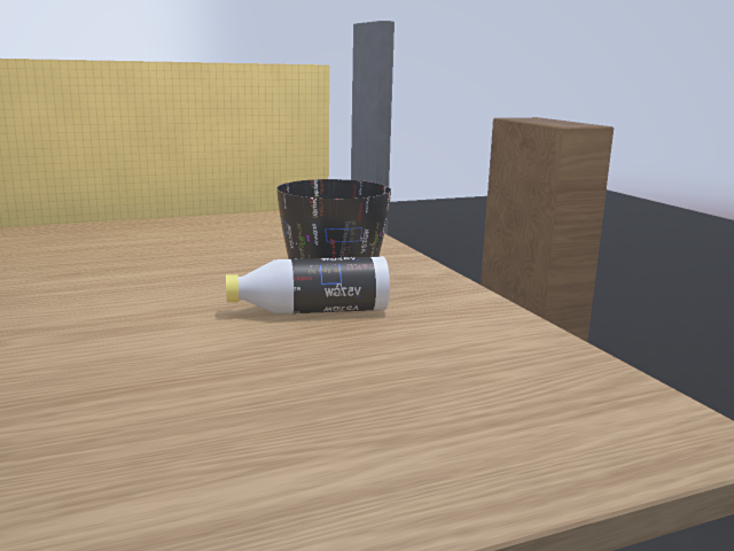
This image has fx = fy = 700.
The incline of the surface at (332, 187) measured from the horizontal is 85°.
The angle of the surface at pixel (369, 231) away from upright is 9°.
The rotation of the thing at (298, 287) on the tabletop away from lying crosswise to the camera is 11°.
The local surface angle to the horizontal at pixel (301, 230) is 81°.
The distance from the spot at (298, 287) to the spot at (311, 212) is 110 mm.
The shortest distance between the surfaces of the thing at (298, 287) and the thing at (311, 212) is 30 mm.
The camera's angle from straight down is 73°.
